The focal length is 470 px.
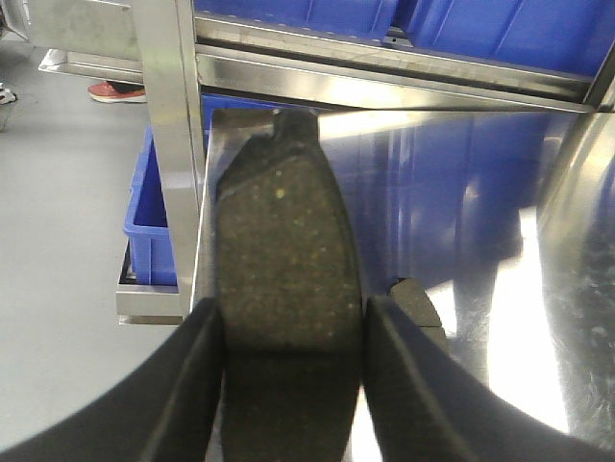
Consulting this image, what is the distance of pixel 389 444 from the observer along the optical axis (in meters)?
0.092

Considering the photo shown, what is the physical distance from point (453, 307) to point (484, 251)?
0.264 ft

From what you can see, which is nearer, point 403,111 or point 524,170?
point 524,170

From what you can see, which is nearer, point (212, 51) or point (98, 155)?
point (212, 51)

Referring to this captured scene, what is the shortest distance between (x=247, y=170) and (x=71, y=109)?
225.4cm

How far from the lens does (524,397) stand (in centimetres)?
33.6

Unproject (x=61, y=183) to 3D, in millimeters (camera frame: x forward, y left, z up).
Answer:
(1726, 846, 103)

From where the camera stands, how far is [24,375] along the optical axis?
1.205 metres

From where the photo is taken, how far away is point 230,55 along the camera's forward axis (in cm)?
57.9

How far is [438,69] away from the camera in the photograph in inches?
26.11

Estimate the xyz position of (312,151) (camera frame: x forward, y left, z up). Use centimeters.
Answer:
(10.6, -0.4, 1.3)

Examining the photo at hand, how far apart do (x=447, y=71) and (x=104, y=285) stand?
115.4 cm

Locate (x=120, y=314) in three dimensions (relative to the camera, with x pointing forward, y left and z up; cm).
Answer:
(100.0, 36.8, -21.5)

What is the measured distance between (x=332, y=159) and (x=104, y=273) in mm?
1125

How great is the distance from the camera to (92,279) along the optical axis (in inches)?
56.00

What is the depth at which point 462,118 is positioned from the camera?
630 mm

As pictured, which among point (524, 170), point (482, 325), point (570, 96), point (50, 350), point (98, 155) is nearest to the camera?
point (482, 325)

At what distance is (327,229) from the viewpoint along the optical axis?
105 millimetres

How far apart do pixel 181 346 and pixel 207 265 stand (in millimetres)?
318

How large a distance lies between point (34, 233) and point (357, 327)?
5.486 ft

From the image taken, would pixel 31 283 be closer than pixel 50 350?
No

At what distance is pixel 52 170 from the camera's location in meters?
1.773

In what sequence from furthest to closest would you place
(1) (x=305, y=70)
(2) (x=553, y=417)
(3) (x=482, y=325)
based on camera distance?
(1) (x=305, y=70), (3) (x=482, y=325), (2) (x=553, y=417)
